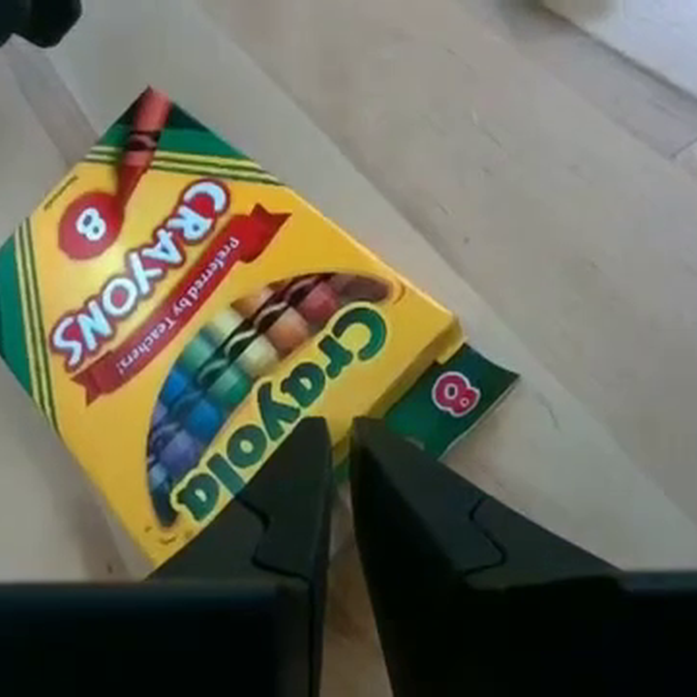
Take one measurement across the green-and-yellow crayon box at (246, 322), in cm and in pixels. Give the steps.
Physical size ~ 6.8 cm
Edges: (94, 480), (338, 228)
Size in the image = sqrt((338 - 94)**2 + (480 - 228)**2) = 351 px
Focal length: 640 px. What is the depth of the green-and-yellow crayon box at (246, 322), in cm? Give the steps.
Distance from the camera = focal length * physical size / size in the image = 640 * 6.8 / 351 = 12.4 cm
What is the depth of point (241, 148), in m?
0.154
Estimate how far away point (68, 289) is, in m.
0.142
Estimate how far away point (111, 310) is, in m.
0.135
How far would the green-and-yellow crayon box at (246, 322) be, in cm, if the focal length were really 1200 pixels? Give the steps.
Distance from the camera = focal length * physical size / size in the image = 1200 * 6.8 / 351 = 23.2 cm
